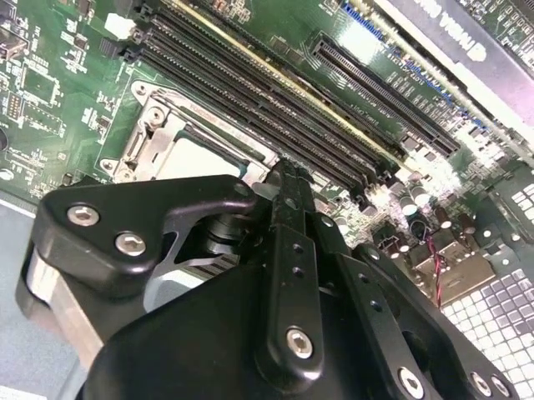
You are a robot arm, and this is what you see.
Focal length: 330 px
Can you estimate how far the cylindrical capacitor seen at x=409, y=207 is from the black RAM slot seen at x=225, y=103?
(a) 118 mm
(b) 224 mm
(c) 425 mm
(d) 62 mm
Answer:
(a)
